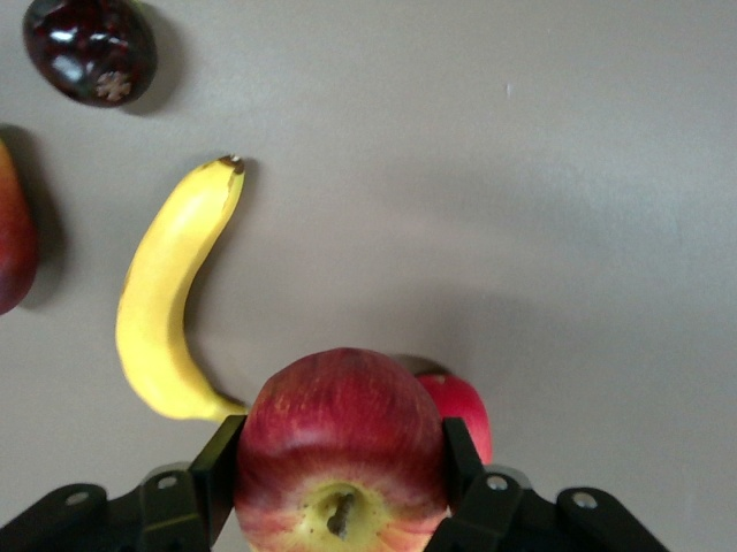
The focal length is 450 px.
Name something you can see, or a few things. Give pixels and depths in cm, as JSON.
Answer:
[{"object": "apple", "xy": [342, 449], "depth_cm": 12.1}, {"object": "banana", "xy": [168, 306], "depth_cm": 27.9}, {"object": "red-yellow mango", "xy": [14, 237], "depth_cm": 26.4}, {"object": "dark round fruit", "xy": [90, 48], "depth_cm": 22.3}]

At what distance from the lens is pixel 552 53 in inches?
10.48

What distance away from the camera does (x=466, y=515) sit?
0.10 m

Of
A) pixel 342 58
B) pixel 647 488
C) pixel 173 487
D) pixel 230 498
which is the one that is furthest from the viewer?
pixel 647 488

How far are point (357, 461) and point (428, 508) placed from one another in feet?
0.09

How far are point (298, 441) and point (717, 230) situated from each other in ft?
1.04

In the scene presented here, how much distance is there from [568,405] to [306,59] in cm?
30.2

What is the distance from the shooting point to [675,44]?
0.27 metres

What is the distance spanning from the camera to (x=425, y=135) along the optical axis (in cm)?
28.0

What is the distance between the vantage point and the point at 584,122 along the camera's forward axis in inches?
10.91

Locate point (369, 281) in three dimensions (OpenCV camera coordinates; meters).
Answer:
(-0.002, 0.000, 0.308)

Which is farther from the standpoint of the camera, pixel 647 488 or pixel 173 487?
pixel 647 488

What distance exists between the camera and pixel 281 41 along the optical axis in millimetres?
265

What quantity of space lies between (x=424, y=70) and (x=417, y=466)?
0.23 meters

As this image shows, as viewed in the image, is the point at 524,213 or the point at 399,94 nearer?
the point at 399,94

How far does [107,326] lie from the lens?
31.9cm

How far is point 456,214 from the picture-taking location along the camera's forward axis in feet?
0.96

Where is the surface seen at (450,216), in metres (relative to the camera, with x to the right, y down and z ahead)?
(0.052, -0.042, 0.295)
